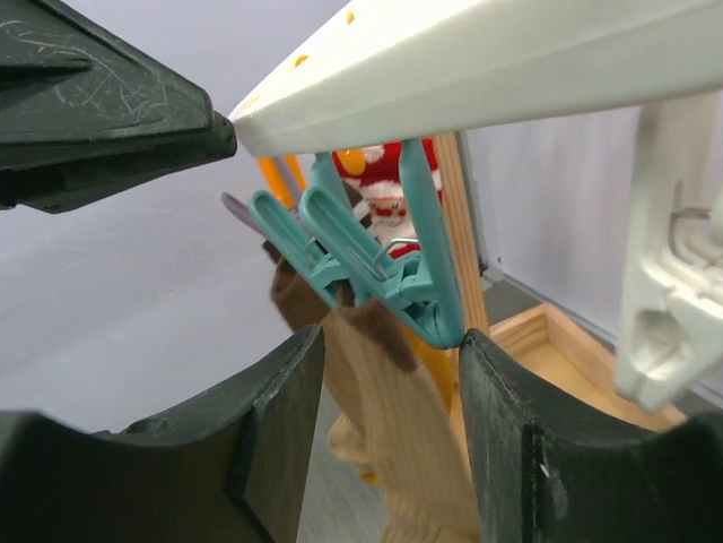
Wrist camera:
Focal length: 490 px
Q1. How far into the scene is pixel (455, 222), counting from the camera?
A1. ~44.0 centimetres

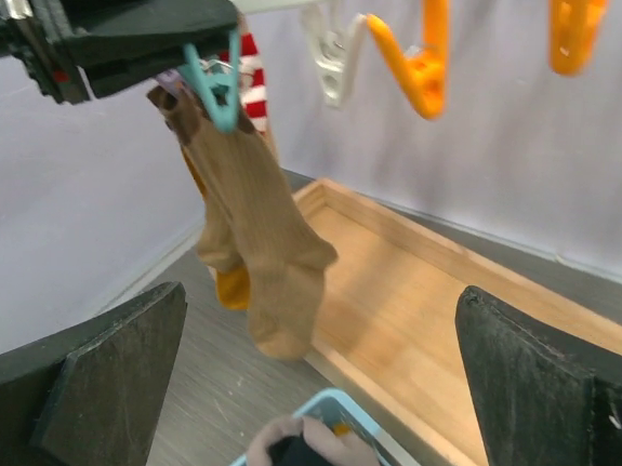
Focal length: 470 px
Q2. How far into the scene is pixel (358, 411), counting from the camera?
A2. ~43.0 centimetres

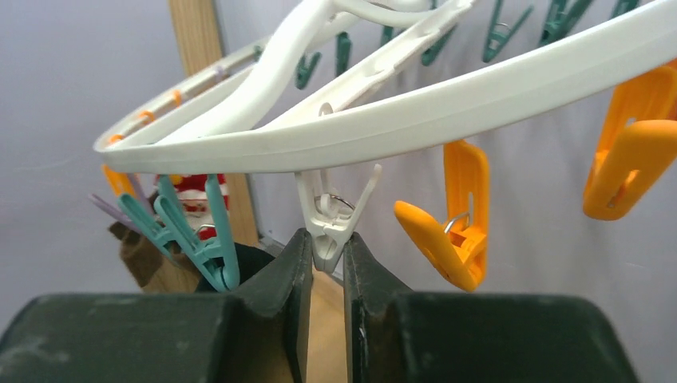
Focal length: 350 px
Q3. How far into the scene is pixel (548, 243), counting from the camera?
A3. ~42.5 centimetres

